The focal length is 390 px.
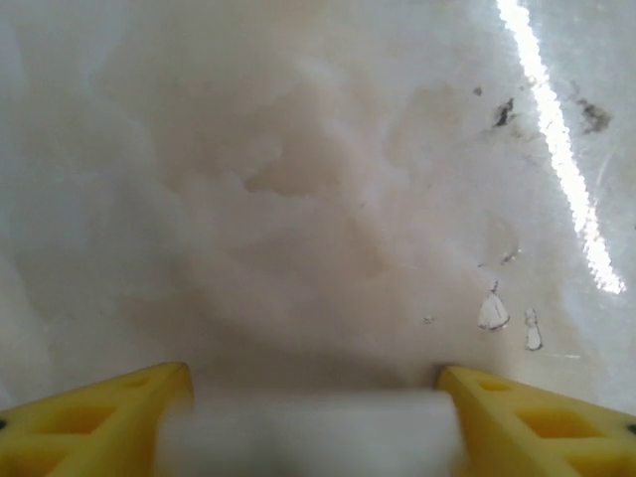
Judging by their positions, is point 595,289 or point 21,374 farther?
point 21,374

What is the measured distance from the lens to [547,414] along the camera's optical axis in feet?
0.232

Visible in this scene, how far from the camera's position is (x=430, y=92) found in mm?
75

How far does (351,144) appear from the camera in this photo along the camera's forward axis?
0.259 ft

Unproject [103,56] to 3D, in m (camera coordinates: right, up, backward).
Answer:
(-0.042, 0.038, -0.078)

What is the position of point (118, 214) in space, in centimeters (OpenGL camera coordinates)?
(-4.3, 0.6, -8.8)

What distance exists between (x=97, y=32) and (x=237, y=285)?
2.33 inches

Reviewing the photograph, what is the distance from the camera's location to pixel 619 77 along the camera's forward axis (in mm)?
71

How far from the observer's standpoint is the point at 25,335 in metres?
0.100

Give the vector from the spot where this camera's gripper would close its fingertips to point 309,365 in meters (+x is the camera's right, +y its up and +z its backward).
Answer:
(-0.001, 0.004, -0.001)

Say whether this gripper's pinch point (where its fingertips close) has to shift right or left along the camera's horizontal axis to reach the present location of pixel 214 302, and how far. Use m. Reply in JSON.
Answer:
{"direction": "left", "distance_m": 0.024}

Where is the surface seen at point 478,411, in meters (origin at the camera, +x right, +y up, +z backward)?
(0.033, -0.034, -0.077)

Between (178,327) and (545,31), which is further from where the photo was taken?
(178,327)

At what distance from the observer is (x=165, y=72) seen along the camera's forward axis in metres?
0.078

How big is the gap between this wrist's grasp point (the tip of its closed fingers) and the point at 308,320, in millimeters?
16

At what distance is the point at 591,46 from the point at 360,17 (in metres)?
0.042

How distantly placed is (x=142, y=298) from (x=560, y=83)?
0.326 feet

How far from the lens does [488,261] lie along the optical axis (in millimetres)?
83

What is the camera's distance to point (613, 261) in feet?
0.265

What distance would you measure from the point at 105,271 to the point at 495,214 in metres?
0.088

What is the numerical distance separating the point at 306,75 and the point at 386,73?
1.5 cm

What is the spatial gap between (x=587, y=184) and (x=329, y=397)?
0.242ft

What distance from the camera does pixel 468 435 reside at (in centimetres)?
8.2
